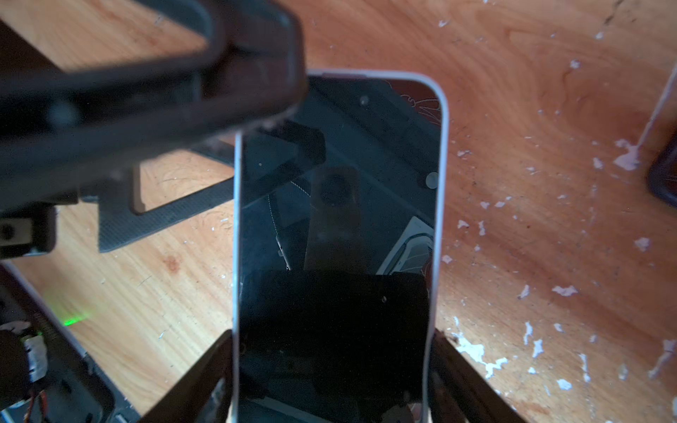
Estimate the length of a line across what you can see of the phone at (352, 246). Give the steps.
Actual size: about 7.7 cm
Opposite edges: (234, 244), (440, 248)
Apparent size = sqrt((440 - 234)^2 + (248 - 244)^2) = 206 px
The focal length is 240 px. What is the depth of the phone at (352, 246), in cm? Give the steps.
Distance from the camera = focal length * actual size / apparent size = 240 * 7.7 / 206 = 9.0 cm
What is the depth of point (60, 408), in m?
0.209
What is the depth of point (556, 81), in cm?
14.0
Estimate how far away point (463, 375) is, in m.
0.068
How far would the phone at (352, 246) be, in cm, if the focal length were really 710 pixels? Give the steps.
Distance from the camera = focal length * actual size / apparent size = 710 * 7.7 / 206 = 26.5 cm
